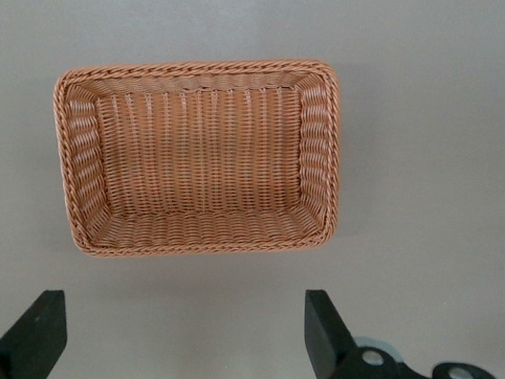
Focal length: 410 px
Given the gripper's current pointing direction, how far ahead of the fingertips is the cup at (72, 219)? Not found
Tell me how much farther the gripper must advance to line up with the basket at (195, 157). 39.5 centimetres
